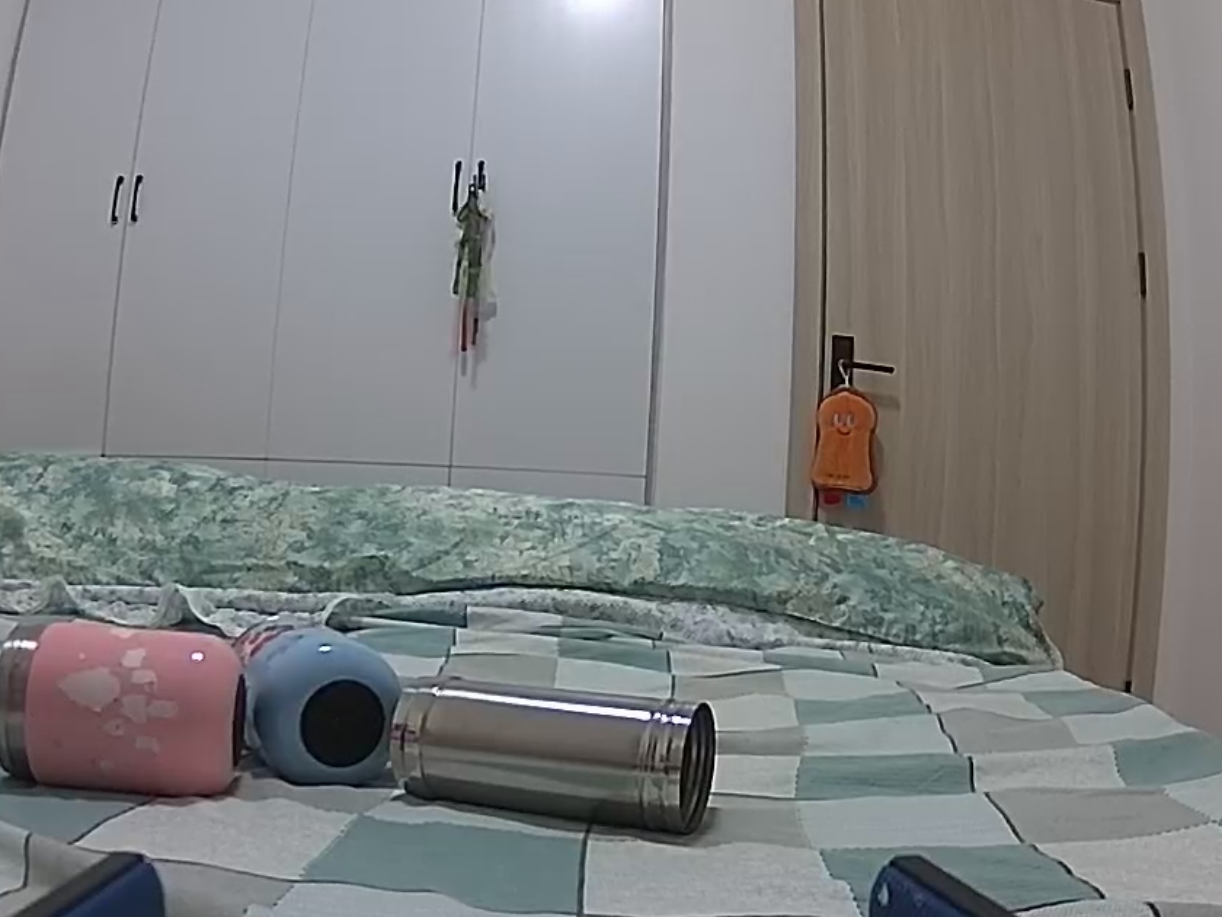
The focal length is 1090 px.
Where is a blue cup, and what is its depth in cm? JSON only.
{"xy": [323, 708], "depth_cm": 55.3}
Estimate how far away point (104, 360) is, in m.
2.51
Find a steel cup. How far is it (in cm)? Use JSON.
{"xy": [556, 754], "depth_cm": 51.4}
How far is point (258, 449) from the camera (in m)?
2.48
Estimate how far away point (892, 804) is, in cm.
53.4
